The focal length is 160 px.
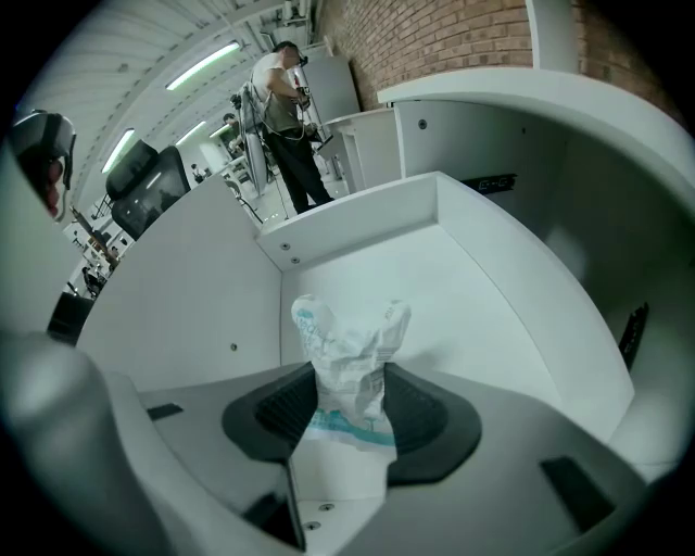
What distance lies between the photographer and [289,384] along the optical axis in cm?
7.3

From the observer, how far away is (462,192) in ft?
0.57

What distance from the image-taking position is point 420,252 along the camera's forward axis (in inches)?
9.15

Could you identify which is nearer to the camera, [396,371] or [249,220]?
[396,371]

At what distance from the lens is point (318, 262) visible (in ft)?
0.88

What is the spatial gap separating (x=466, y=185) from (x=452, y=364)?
305mm

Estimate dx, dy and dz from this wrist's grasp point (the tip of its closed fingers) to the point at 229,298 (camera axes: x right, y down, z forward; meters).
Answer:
(-0.118, -0.035, 0.041)

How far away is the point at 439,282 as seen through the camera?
200 millimetres

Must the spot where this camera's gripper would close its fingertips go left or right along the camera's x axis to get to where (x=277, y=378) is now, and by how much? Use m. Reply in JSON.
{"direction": "left", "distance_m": 0.032}

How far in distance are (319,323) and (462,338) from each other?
0.16 meters

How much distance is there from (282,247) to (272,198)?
8.978ft

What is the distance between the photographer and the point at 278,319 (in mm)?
226

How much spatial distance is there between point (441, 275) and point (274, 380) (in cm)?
21.7

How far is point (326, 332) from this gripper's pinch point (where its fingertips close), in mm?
21

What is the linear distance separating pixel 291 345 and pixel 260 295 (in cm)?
7.8

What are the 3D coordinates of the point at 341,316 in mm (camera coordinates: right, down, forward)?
(-12, 46, 211)

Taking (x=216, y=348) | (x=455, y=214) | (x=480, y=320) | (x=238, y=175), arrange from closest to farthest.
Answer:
1. (x=216, y=348)
2. (x=480, y=320)
3. (x=455, y=214)
4. (x=238, y=175)

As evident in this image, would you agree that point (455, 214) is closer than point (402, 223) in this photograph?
Yes

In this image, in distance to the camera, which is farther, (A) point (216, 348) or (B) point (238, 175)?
(B) point (238, 175)

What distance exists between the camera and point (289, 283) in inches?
10.20

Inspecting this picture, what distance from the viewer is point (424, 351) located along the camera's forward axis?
164 mm

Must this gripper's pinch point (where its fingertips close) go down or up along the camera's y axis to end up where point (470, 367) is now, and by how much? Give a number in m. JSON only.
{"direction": "down", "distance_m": 0.039}

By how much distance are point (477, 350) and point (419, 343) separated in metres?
0.07

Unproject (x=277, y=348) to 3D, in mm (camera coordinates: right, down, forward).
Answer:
(-98, 91, 202)

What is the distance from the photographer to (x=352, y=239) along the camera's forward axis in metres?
0.26

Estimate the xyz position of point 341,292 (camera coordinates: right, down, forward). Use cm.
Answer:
(-1.2, 1.7, 22.9)

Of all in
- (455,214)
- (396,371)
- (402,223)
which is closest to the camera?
(396,371)
